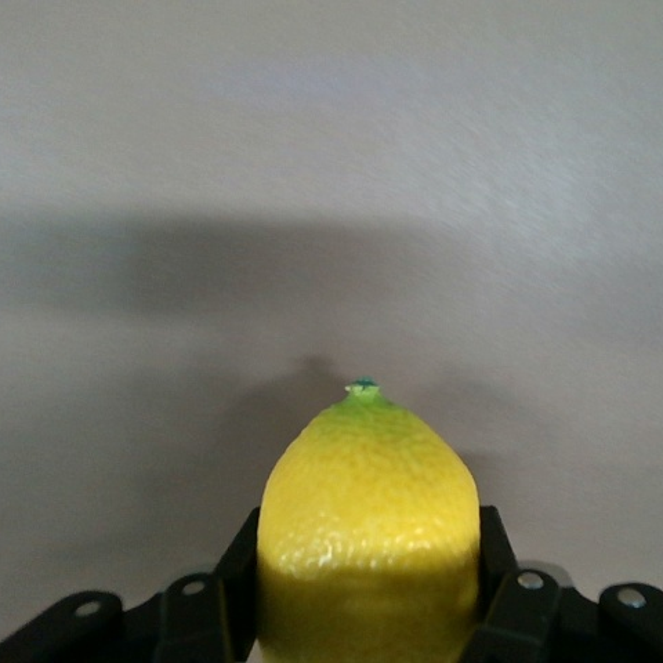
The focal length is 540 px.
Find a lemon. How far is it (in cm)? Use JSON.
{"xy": [369, 524], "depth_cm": 11.1}
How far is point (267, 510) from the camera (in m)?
0.12
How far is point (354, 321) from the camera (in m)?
0.17
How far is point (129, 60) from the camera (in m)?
0.16
